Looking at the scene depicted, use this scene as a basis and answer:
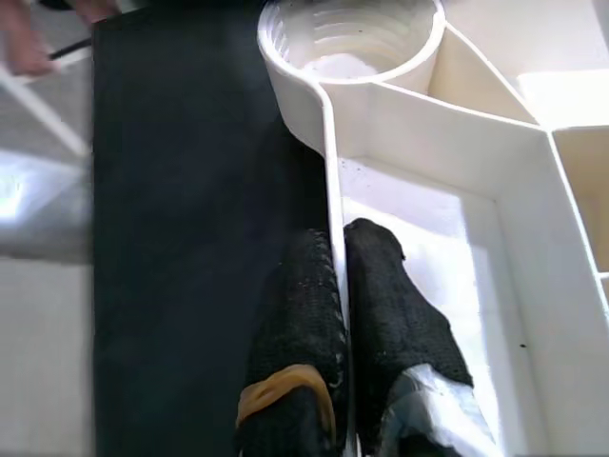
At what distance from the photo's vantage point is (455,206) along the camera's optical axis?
0.178 m

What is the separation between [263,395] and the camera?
5.7 centimetres

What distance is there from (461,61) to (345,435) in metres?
0.207

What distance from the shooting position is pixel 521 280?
154 millimetres

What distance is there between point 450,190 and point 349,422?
141 mm

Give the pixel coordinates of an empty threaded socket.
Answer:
(353, 37)

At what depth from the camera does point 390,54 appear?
221 millimetres

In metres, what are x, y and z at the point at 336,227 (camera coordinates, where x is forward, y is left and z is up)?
(0.090, -0.008, -0.001)

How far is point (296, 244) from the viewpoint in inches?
3.11

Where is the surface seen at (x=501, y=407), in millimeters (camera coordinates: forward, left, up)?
(138, -71, -65)

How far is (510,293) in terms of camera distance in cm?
15.6

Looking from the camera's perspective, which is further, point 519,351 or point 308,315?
point 519,351

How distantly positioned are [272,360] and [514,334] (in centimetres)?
12.7

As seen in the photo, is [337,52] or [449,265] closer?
[449,265]

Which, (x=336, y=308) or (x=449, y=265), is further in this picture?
(x=449, y=265)

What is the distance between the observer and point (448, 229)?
0.173m

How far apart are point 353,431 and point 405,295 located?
0.026 meters

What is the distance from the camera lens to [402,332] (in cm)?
6.0
